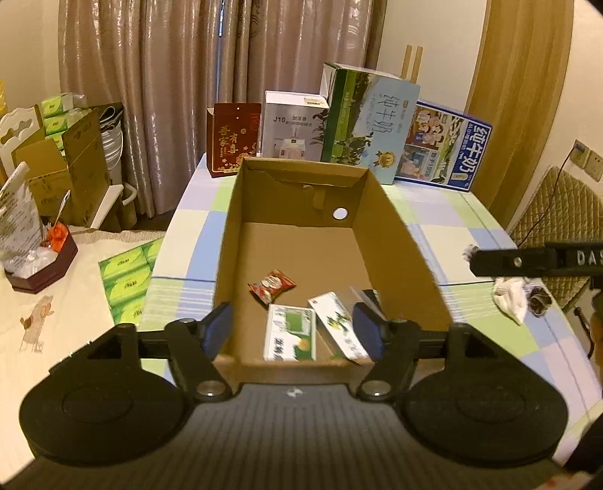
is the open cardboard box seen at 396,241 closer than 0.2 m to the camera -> Nope.
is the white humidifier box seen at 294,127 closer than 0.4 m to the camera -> Nope.
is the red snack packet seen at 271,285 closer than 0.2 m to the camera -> Nope.
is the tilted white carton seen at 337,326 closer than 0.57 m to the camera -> Yep.
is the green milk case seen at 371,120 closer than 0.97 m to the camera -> Yep.
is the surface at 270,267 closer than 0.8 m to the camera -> Yep.
